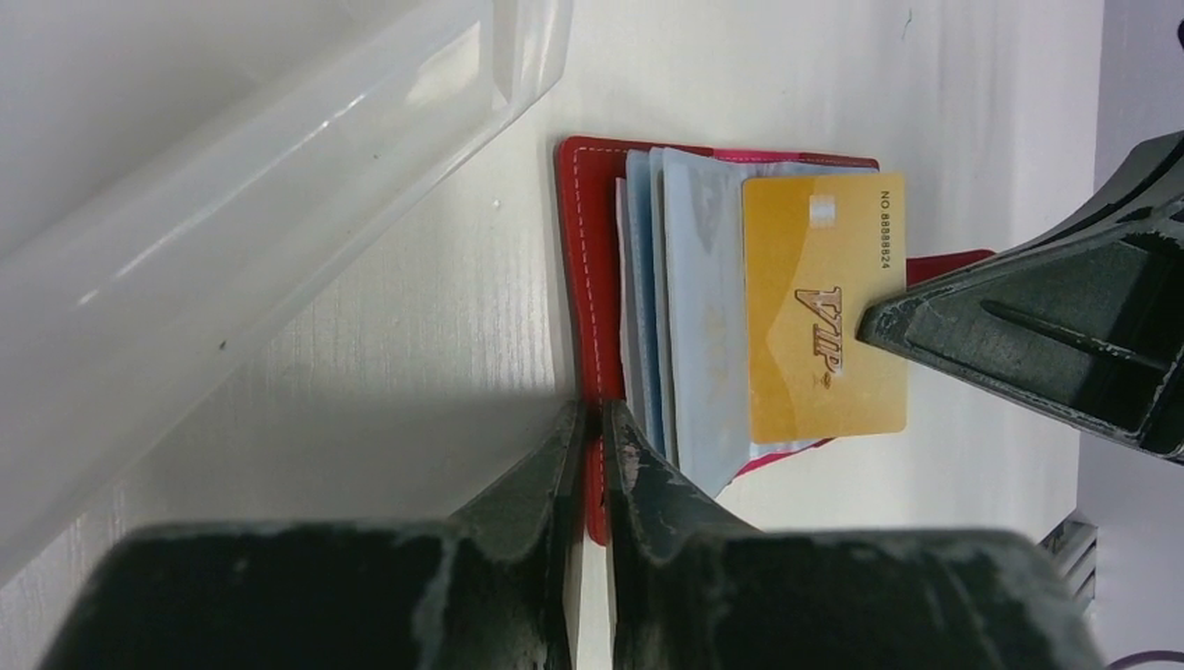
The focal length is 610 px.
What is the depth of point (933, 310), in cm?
18.8
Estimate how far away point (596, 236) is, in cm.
14.8
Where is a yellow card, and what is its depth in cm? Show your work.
Location: (824, 222)
Edge pixels: (823, 176), (831, 436)
Size in the image = sqrt((831 - 823)^2 + (436 - 176)^2) = 260 px
True size: about 8.3 cm
Distance = focal length * true size / size in the image = 610 * 8.3 / 260 = 19.5 cm
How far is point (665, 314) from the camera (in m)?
0.15
